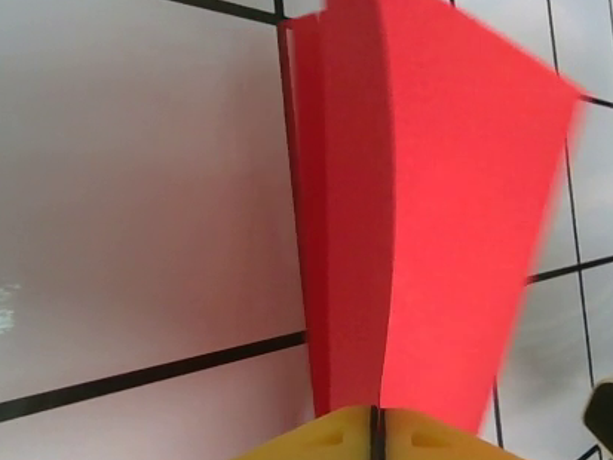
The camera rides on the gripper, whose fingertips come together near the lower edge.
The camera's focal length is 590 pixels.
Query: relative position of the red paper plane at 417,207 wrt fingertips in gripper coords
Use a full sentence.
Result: For the tool tip to get to the red paper plane at 417,207, move it 0.8 centimeters to the right, 2.0 centimeters up and 4.4 centimeters forward.
